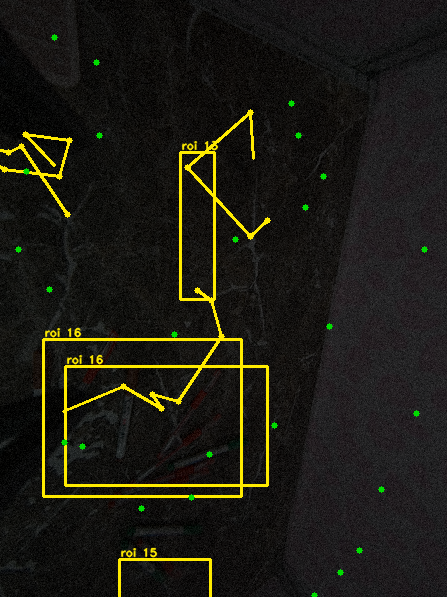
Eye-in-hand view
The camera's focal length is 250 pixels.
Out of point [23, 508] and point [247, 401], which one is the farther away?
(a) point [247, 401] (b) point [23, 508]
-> a
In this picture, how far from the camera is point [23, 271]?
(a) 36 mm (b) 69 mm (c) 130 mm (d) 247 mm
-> d
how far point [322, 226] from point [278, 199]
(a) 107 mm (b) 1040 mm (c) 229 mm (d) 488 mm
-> a
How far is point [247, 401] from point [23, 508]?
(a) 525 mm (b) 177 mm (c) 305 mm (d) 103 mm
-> c
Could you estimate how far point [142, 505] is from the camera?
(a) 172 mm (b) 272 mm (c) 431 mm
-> c
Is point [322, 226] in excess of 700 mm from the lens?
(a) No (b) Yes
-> a
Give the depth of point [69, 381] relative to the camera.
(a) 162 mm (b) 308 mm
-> b
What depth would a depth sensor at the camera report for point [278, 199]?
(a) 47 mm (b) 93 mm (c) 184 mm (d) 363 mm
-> d
